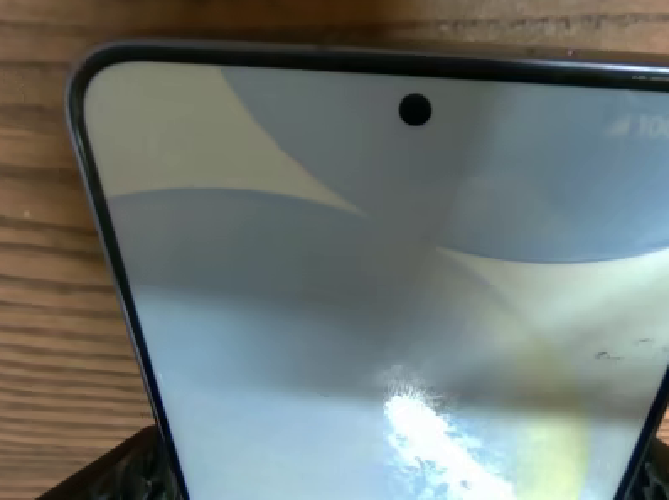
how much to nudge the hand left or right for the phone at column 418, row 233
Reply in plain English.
I'd say 2 mm to the right.

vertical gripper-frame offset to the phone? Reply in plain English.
45 mm up.

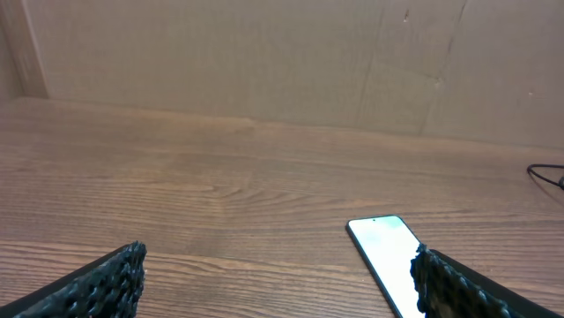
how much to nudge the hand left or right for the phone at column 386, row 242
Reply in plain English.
I'd say 120 mm to the right.

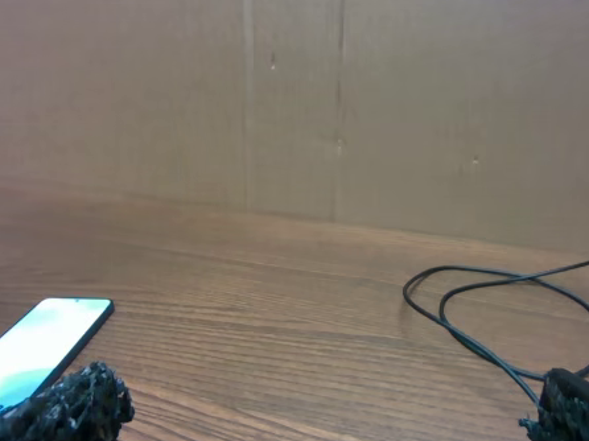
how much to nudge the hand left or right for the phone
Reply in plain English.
I'd say 262 mm to the left.

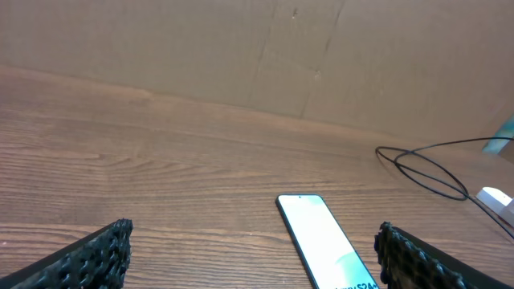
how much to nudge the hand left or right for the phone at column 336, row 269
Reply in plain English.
I'd say 88 mm to the right.

